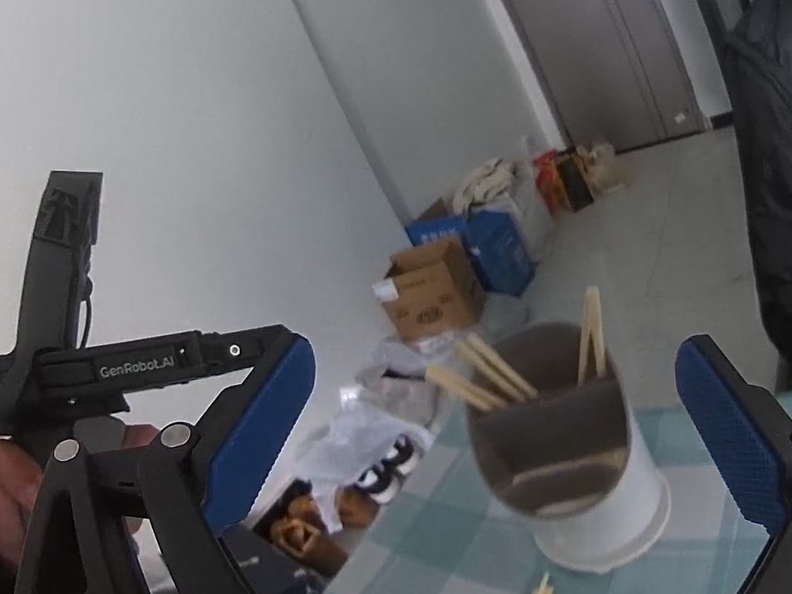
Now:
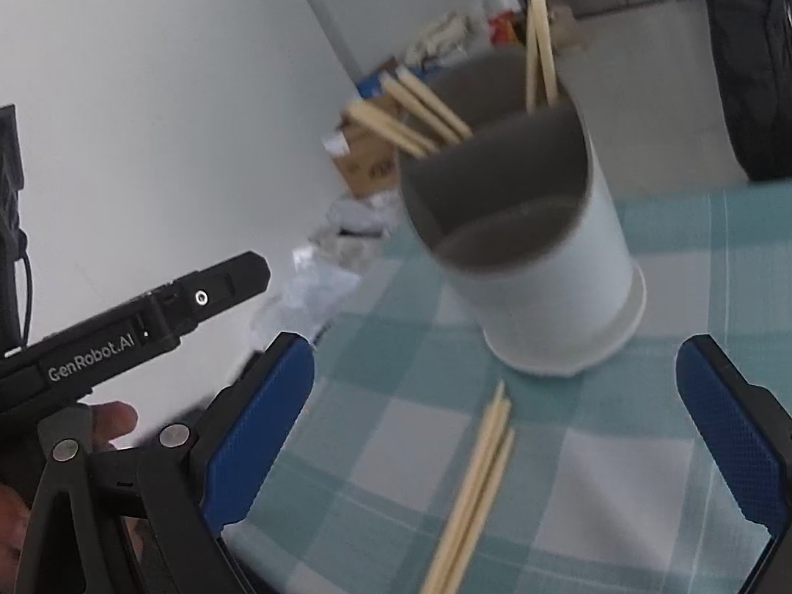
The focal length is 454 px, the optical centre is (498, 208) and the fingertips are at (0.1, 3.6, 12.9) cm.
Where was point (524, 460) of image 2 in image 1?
out of view
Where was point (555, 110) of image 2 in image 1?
[602, 383]
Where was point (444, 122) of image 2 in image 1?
[507, 380]
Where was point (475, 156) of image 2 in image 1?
[534, 417]
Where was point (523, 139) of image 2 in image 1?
[575, 407]
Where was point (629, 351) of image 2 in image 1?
[653, 553]
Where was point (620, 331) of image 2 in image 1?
[647, 539]
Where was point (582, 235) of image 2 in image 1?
[621, 483]
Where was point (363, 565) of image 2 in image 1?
out of view
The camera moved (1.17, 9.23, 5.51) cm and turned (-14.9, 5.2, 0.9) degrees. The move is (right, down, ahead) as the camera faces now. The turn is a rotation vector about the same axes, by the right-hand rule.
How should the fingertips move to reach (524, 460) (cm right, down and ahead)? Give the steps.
Match in image 1: out of view, so can't triangulate
Depth ≈ 23.0 cm
Right of the camera ≈ 1.5 cm
Down from the camera ≈ 14.4 cm
From the fingertips = (right, down, depth) − fingertips = (1.5, 14.4, 23.0) − (0.1, 3.6, 12.9) = (1.4, 10.8, 10.1) cm
Is that point where the fingertips would close? no
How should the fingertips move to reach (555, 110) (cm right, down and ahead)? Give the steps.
Match in image 1: (602, 383)
Lens distortion: too large to triangulate
Depth ≈ 23.9 cm
Right of the camera ≈ 3.1 cm
Down from the camera ≈ -5.3 cm
From the fingertips = (right, down, depth) − fingertips = (3.1, -5.3, 23.9) − (0.1, 3.6, 12.9) = (3.0, -8.9, 11.0) cm
Is that point where the fingertips would close? no
